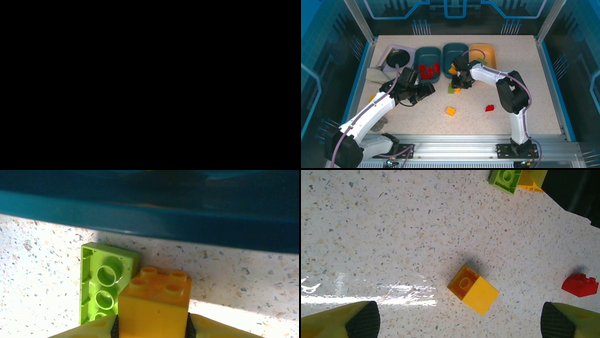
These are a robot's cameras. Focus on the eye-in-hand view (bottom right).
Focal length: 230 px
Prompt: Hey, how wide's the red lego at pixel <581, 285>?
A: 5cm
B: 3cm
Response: A

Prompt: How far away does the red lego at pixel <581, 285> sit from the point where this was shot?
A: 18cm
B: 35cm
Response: B

